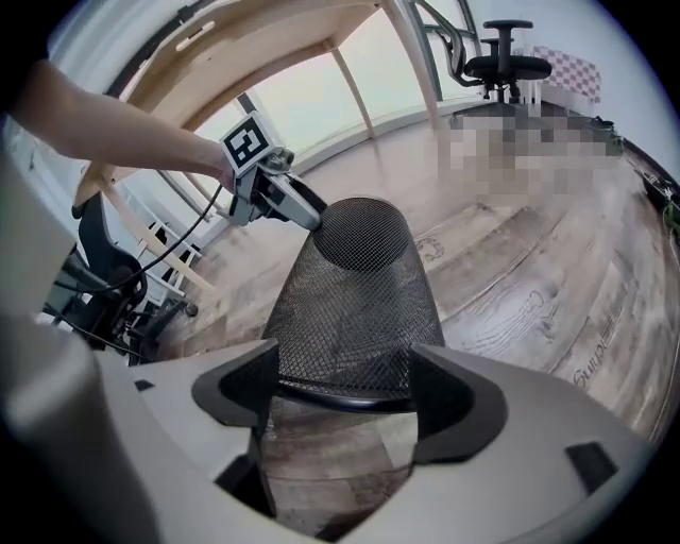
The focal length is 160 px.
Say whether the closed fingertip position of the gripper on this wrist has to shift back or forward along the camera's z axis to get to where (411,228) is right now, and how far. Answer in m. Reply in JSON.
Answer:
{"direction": "forward", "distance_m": 0.295}

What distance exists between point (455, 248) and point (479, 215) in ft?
0.468

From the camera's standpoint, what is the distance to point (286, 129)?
1006mm

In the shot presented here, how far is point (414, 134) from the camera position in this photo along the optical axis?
2.593 ft

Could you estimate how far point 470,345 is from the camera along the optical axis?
0.715ft

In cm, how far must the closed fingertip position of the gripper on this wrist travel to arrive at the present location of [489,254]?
38.4

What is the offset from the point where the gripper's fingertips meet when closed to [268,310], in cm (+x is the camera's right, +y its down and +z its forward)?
(-21.0, 7.0, 33.0)

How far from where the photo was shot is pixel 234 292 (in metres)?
0.559

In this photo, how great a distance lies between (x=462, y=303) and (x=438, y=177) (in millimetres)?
457

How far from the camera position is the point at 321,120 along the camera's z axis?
40.76 inches

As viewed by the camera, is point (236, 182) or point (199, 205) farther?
point (199, 205)

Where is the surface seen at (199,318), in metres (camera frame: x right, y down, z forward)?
(-0.661, 0.229, 0.578)

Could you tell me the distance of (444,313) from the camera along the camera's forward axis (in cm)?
26.6

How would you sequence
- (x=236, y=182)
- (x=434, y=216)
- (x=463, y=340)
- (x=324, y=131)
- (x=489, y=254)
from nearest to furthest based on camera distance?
(x=236, y=182) → (x=463, y=340) → (x=489, y=254) → (x=434, y=216) → (x=324, y=131)

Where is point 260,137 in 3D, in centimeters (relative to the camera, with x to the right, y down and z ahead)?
(-10.5, -16.8, 15.9)

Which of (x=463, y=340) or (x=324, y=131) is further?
(x=324, y=131)

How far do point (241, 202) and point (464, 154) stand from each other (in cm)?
83.8

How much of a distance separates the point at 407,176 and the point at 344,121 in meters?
1.077

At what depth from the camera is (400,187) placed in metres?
0.518

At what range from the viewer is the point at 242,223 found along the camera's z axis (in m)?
0.240

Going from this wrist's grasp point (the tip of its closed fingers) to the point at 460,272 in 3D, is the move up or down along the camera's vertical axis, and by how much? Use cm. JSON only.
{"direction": "up", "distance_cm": 4.5}

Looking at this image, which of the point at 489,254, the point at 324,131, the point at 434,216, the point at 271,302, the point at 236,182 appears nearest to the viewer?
the point at 236,182

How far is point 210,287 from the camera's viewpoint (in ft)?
2.127

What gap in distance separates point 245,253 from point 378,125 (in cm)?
122.4

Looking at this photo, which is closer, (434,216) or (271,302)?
(434,216)

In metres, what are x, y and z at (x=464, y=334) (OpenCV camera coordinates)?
(0.216, 0.116, 0.232)

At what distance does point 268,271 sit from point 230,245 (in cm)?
52.2
